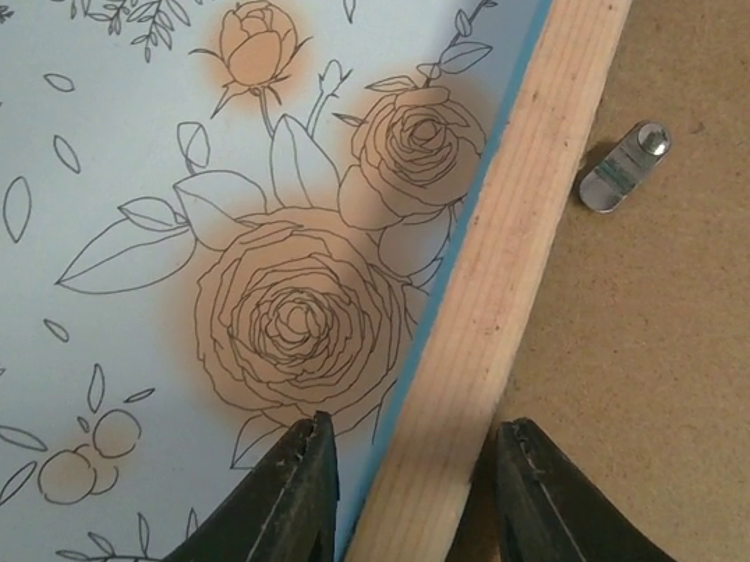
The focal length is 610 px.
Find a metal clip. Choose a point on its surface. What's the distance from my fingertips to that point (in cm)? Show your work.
Where the fingertips would meet: at (415, 453), depth ≈ 9.5 cm
Metal clip: at (637, 154), depth ≈ 11.2 cm
Forward = object depth - fingertip depth = 11.2 - 9.5 = 1.7 cm
Right of the fingertips ≈ 4.1 cm
Down from the fingertips ≈ -4.9 cm
Straight-line distance = √(forward² + right² + down²) = √(1.7² + 4.1² + (-4.9)²) = 6.6 cm
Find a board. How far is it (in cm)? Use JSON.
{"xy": [420, 491], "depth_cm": 8.8}
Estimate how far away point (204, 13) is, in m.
0.125
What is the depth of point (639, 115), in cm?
12.0
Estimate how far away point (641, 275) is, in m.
0.114
